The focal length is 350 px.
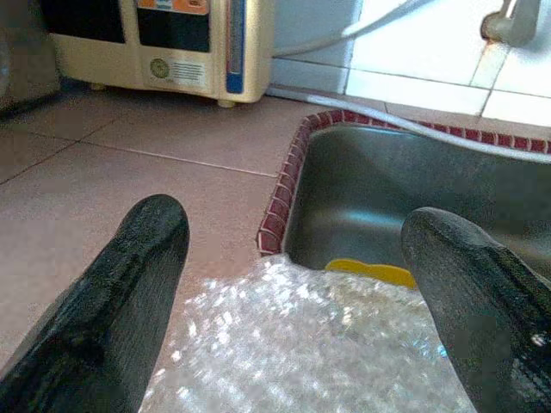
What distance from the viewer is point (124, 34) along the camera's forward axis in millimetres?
334

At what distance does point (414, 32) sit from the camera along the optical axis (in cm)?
44.1

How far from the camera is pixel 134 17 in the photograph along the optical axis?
1.064ft

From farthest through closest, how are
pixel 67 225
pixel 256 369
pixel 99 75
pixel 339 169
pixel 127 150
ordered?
pixel 339 169 > pixel 99 75 > pixel 127 150 > pixel 67 225 > pixel 256 369

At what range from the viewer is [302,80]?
49.5 cm

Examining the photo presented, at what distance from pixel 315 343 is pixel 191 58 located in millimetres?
302

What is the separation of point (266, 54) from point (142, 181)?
0.21 meters

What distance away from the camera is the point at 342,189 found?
463 millimetres

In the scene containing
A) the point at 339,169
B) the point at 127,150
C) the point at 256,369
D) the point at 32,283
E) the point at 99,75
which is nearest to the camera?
the point at 256,369

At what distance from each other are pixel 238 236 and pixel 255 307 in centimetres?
9.3

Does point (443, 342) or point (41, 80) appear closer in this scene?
point (443, 342)

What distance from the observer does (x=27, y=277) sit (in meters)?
0.18

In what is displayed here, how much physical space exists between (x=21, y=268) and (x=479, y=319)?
0.690ft

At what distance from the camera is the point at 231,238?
0.23 m

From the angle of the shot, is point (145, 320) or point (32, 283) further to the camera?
point (32, 283)

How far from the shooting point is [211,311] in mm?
137

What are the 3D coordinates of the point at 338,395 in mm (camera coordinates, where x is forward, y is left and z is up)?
(120, -21, -65)

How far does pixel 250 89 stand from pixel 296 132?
0.210 feet

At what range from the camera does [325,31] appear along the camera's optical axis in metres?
0.46

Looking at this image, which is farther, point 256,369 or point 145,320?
point 256,369

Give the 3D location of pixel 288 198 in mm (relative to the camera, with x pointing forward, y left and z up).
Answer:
(275, -8, 6)

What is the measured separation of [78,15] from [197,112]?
0.455 feet

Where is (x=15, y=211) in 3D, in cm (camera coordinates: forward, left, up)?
(22.0, 16.7, -0.3)
